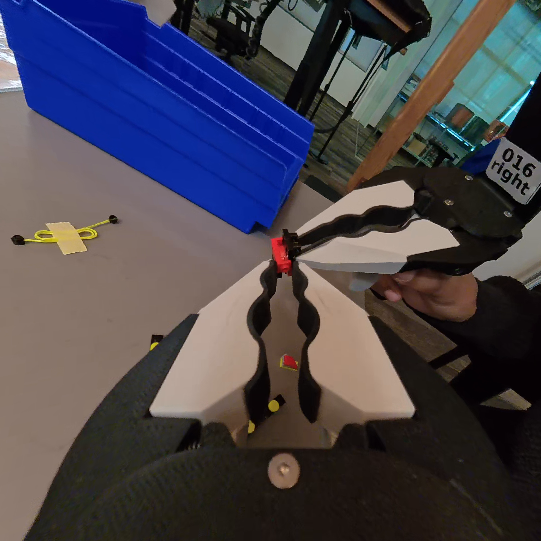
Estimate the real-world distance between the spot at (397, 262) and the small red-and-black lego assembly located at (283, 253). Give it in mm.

around 67 mm

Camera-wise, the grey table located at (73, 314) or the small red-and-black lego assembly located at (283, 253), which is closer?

the small red-and-black lego assembly

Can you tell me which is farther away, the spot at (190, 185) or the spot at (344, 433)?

the spot at (190, 185)

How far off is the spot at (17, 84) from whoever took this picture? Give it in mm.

around 332 mm

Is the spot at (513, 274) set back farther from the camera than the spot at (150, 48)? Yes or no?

yes

